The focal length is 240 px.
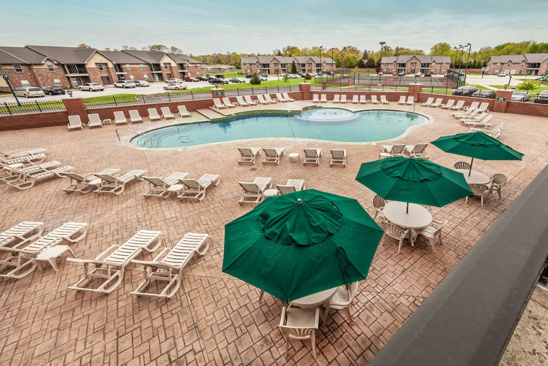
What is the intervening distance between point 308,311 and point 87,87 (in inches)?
2216

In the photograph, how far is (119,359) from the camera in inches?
147

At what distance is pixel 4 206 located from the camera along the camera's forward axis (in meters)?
8.24

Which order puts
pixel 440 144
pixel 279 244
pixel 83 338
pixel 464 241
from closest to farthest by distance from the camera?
pixel 279 244
pixel 83 338
pixel 464 241
pixel 440 144

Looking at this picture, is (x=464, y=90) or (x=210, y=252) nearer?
(x=210, y=252)

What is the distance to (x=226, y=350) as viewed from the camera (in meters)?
3.79

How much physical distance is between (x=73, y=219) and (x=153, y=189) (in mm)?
2408

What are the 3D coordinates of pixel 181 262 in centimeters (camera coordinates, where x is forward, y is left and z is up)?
(503, 196, -168)

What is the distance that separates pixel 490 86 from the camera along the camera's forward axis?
4303 centimetres

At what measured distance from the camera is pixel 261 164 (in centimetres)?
1103

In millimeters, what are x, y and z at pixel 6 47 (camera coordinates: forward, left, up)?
(49812, 55903, 28266)

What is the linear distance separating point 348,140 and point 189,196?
10.9 meters

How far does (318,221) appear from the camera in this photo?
3.18 meters

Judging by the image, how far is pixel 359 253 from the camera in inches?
125

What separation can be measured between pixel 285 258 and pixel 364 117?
68.4ft

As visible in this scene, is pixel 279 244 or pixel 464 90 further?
pixel 464 90

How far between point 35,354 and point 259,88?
34.4 m

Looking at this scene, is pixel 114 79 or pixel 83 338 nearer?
pixel 83 338

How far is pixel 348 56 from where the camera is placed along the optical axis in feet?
258

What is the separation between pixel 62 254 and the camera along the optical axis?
6.04 m

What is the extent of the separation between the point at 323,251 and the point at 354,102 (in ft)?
85.0

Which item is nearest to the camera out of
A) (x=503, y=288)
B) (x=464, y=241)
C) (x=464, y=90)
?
(x=503, y=288)

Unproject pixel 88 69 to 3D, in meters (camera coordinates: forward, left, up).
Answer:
(56.31, 43.79, 26.65)
